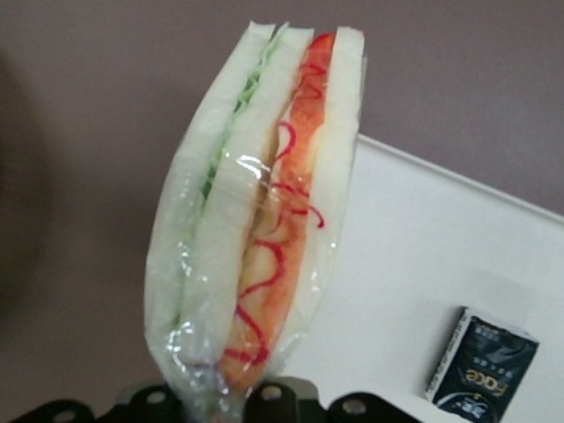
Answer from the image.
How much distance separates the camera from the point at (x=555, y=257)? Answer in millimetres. Roughly 383 millimetres from the viewpoint.
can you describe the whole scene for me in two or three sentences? a sandwich in clear plastic wrap stands out in the middle, with white bread, a strip of green and an orange-red filling with red squiggles along it. to the right is a flat white surface with a small dark box with light lettering on it. the background is a plain brownish grey, and black gripper parts show along the bottom edge.
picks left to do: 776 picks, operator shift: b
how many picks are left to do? there are 776 picks left to do.
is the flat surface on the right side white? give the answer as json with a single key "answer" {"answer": "yes"}
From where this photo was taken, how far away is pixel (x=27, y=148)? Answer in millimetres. Roughly 400 millimetres from the viewpoint.
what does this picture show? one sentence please it shows a plastic-wrapped sandwich above black gripper parts, with a small dark box on a white surface off to the right.
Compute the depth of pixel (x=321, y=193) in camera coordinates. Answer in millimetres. Its depth is about 143 millimetres.
